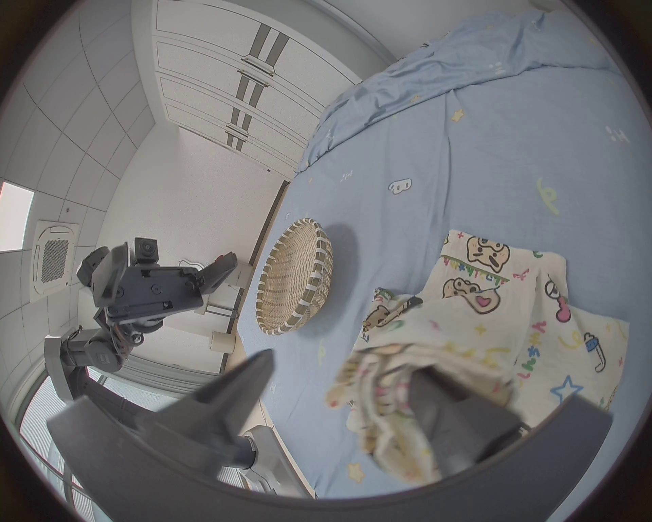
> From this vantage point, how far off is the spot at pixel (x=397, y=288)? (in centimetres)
about 24.2 cm
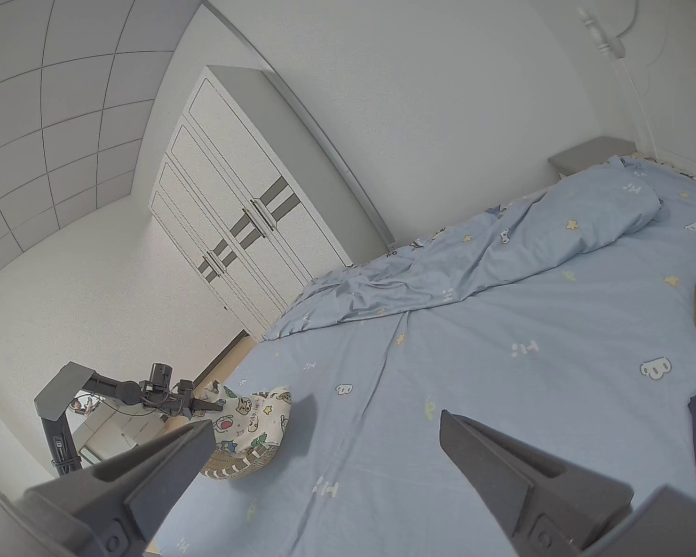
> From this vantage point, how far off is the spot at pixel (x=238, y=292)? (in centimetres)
about 206.2 cm
